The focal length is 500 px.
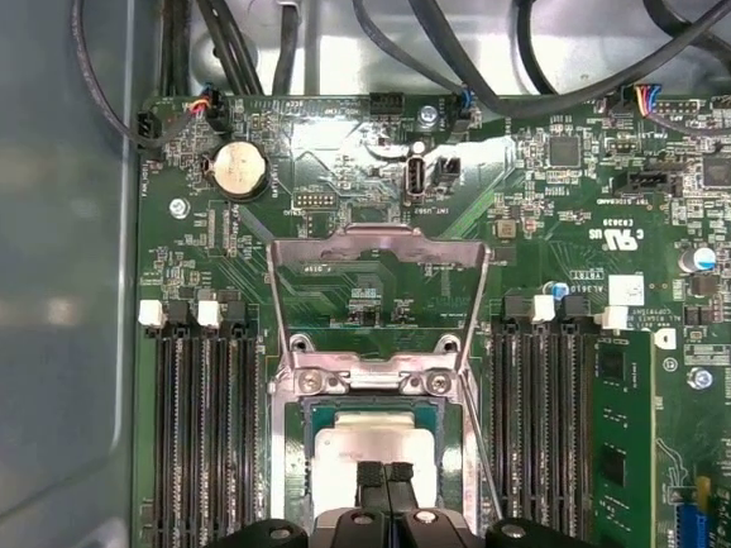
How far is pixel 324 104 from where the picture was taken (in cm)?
19.4

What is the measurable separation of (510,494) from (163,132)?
188 mm

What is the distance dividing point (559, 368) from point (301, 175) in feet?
0.392

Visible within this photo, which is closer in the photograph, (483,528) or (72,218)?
(72,218)

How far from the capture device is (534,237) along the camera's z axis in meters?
0.190

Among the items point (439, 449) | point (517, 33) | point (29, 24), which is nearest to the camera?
point (29, 24)

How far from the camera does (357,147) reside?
0.193 metres

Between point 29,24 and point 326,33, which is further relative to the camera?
point 326,33

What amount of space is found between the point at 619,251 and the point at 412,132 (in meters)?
0.090

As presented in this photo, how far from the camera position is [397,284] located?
188mm

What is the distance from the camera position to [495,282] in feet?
0.616

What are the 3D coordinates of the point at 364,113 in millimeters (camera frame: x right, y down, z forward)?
(0, -61, 194)

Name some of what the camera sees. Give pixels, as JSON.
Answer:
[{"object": "cpu cover", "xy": [380, 244]}]

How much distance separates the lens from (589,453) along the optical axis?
0.580 ft

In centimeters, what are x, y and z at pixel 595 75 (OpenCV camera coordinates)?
(9.4, -8.1, 20.8)

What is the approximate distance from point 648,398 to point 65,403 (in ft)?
0.580

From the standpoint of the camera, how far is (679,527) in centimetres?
18.0

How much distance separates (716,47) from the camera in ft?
0.625
